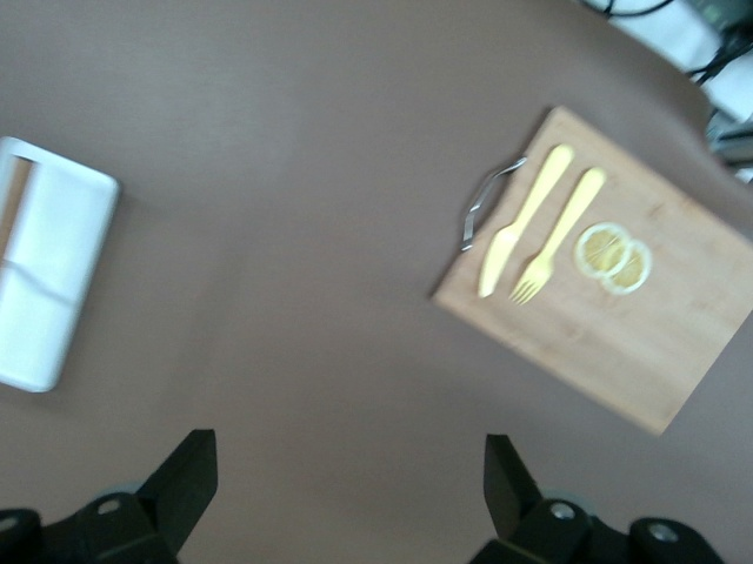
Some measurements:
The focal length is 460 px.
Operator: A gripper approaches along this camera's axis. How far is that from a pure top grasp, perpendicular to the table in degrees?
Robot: ~11°
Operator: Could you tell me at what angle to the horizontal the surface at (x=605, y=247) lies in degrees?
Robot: ~4°
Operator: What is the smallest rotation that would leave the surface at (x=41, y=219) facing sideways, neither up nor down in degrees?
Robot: ~89°
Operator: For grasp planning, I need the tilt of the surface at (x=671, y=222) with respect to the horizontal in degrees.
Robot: ~2°
